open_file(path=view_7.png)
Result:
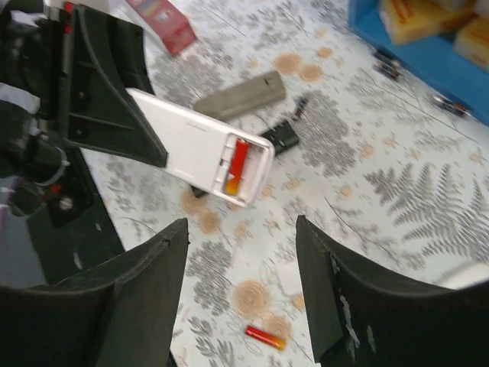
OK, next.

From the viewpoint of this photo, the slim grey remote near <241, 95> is 0.41 metres away.
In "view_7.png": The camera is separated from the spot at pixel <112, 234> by 0.42 metres.
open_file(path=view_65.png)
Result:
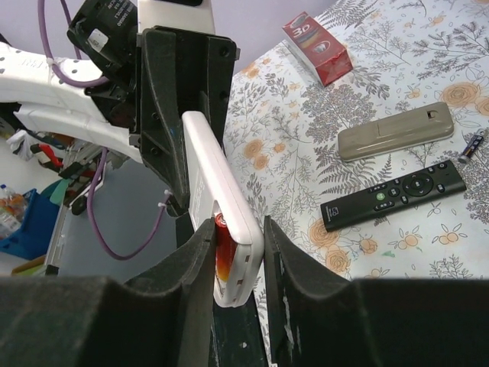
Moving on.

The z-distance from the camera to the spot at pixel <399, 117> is 0.37 metres.
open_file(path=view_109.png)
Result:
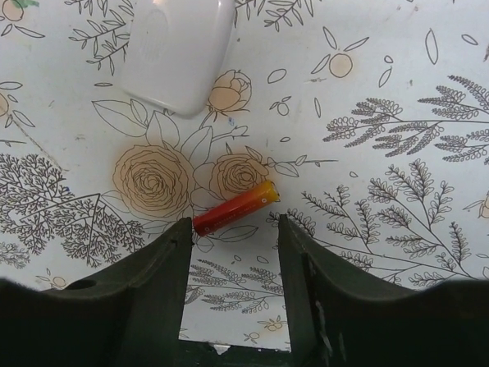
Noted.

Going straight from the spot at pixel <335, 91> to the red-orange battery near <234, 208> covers 0.07 metres.
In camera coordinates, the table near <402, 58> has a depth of 0.13 metres.
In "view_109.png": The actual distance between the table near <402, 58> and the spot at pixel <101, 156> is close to 0.14 metres.
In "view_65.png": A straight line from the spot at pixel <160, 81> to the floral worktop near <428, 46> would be 0.41 metres long.
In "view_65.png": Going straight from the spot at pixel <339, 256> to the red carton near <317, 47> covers 0.35 metres.
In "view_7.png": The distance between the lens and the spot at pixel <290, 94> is 0.42 metres.
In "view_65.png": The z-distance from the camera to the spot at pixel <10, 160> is 2.21 metres.
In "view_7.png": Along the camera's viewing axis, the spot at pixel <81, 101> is 0.23 metres out.
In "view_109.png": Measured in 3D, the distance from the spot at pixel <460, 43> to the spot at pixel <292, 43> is 0.06 metres.
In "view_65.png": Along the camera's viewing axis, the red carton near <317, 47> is 0.51 metres out.
